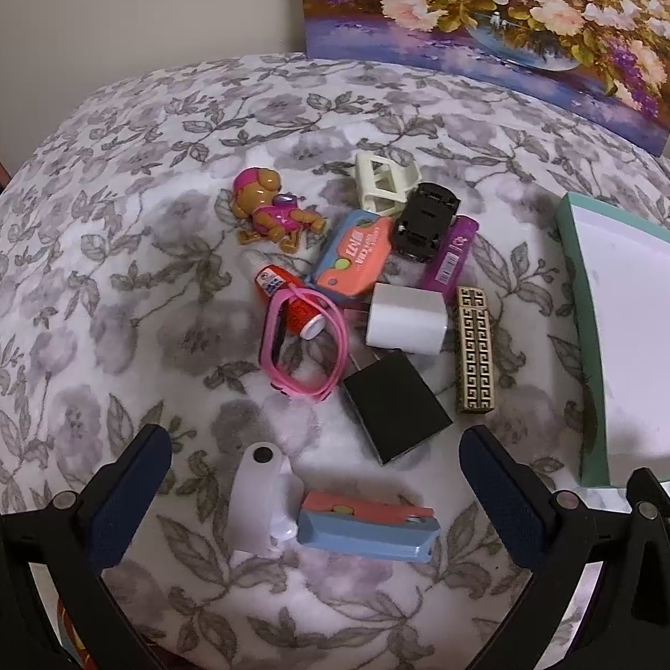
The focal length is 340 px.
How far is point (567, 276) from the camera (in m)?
0.215
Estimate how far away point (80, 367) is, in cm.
22.6
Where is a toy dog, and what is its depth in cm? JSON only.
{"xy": [276, 215], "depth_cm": 23.4}
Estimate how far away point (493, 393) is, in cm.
17.8
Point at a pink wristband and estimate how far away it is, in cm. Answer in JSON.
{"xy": [316, 300], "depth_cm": 19.2}
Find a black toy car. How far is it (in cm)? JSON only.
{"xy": [424, 222], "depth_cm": 21.4}
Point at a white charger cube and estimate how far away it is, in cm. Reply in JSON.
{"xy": [408, 317], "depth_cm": 17.8}
